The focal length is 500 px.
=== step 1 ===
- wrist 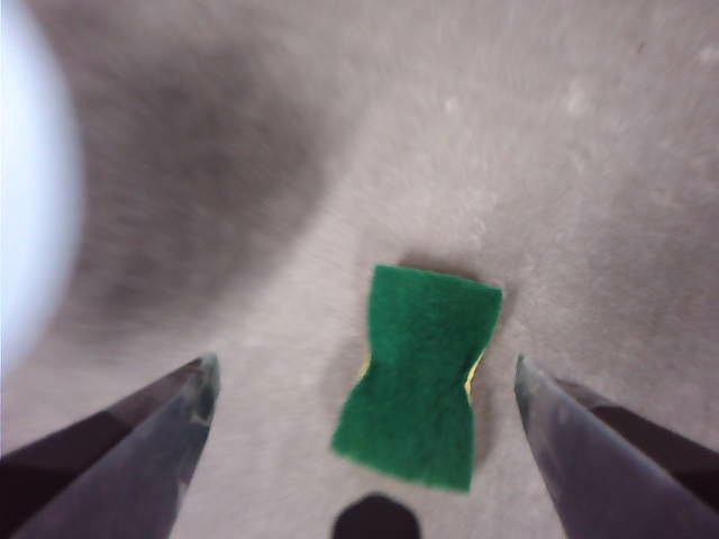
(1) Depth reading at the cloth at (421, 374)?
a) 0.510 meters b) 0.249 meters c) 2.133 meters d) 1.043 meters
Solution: b
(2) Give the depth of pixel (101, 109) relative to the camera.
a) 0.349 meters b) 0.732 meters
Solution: a
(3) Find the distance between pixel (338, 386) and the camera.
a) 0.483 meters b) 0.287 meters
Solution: b
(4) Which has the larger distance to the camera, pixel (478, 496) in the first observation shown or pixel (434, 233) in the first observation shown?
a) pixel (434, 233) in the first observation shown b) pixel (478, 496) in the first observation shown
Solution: a
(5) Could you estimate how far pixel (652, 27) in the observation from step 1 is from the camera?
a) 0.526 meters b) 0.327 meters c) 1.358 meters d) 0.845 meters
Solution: b
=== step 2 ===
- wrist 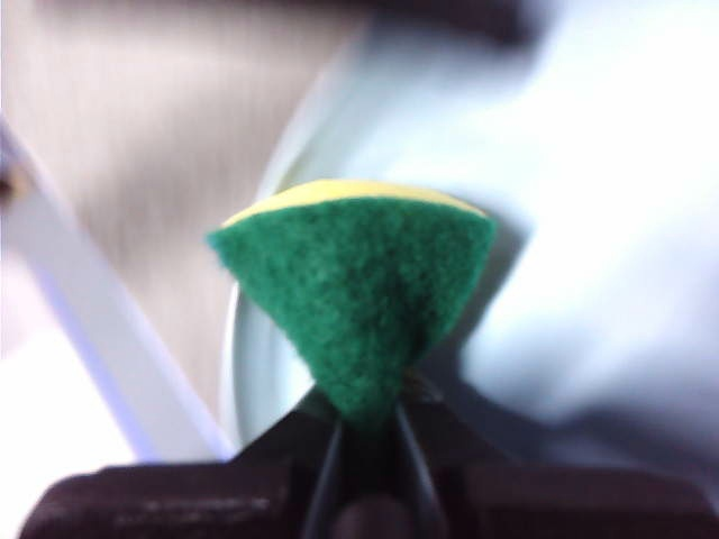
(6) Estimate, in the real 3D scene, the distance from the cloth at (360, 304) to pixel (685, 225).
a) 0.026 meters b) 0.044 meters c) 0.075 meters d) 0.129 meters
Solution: c
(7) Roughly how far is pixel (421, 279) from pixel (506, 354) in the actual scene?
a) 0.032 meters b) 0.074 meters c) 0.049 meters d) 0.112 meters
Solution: c
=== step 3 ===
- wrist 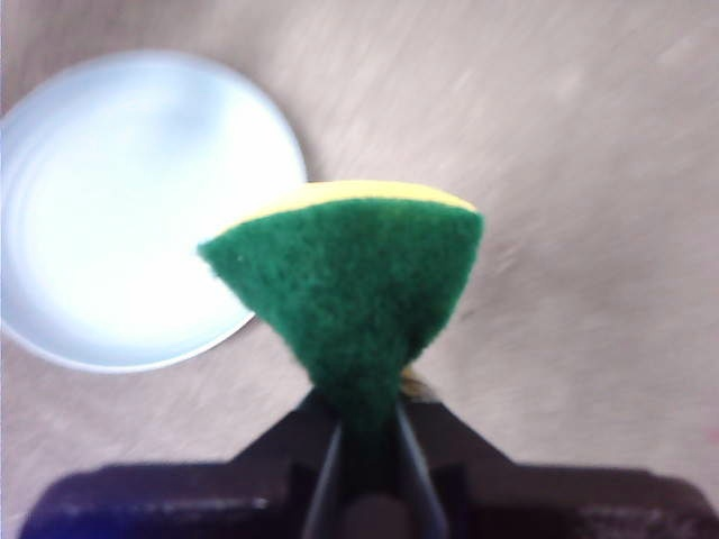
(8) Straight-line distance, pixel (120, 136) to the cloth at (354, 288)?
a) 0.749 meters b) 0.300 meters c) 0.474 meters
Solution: b
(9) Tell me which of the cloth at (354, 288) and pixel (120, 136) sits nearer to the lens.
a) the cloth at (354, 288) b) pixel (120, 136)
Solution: a
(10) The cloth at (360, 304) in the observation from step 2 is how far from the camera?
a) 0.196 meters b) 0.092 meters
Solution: b
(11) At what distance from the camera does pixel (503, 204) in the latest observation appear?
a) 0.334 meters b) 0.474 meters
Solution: a
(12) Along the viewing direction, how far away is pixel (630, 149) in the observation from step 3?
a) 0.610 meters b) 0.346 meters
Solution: b
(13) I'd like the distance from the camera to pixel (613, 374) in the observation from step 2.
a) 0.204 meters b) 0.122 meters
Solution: b
